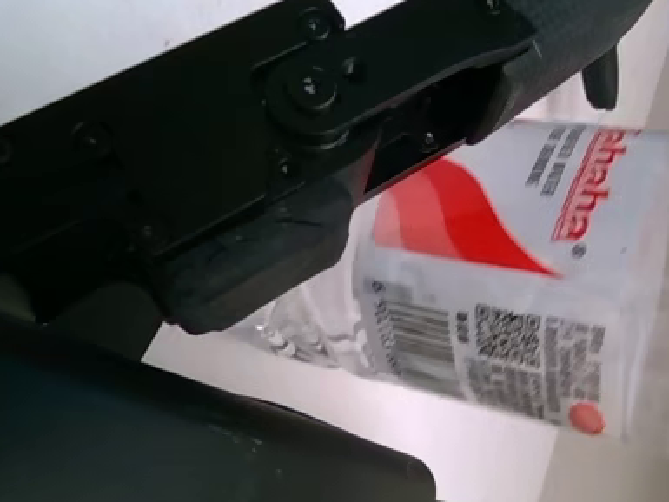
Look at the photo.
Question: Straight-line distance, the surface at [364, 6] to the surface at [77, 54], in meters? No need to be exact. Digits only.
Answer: 0.12

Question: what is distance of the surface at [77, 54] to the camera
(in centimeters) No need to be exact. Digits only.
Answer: 14

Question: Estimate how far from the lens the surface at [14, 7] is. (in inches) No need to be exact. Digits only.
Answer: 5

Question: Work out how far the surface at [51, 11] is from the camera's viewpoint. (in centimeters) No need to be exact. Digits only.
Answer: 14

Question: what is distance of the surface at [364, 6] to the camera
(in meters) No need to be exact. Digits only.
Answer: 0.24

